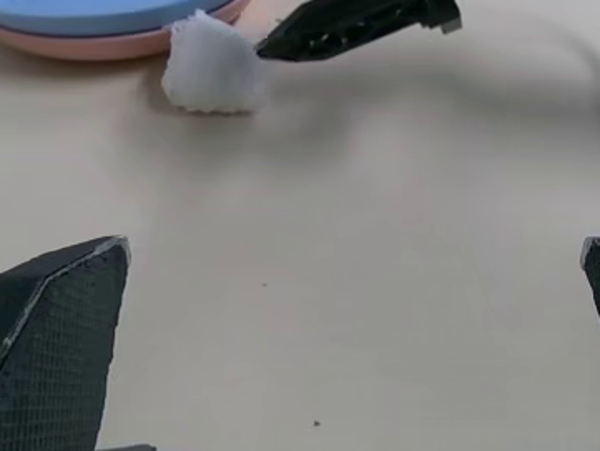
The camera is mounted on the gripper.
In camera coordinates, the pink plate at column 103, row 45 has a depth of 34.6cm.
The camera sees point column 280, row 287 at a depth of 25.8cm.
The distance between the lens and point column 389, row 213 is 28.7cm.
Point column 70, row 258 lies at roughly 8.5cm from the camera.
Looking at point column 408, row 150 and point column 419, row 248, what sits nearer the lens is point column 419, row 248.
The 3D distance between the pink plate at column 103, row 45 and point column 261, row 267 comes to 16.5cm.
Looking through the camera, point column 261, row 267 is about 26.6cm away.
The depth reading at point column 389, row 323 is 24.5cm.
